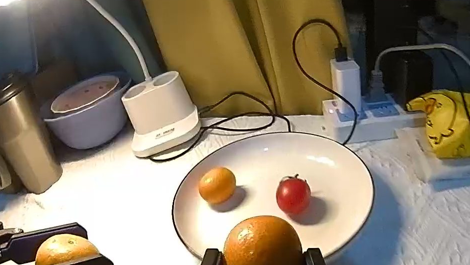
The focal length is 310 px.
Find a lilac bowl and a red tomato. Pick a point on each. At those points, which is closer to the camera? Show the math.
Lilac bowl: pixel (87, 119), depth: about 37.6 cm
Red tomato: pixel (294, 194), depth: about 25.8 cm
Depths: 25.8 < 37.6
Closer to the camera: red tomato
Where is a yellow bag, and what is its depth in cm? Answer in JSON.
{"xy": [449, 132], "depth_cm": 25.8}
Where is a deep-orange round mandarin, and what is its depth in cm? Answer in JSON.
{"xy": [264, 257], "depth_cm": 11.0}
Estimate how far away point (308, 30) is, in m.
0.34
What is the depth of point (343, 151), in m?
0.30
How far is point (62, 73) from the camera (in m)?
0.45
